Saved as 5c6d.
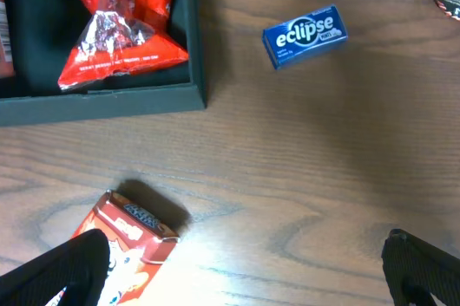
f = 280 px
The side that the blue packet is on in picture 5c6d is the right.
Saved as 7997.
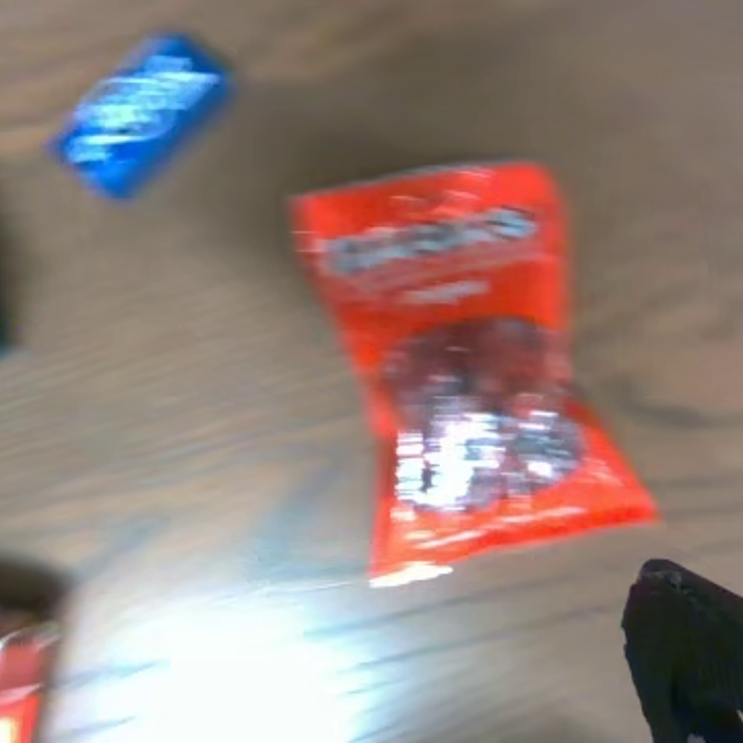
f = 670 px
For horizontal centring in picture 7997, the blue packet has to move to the right.
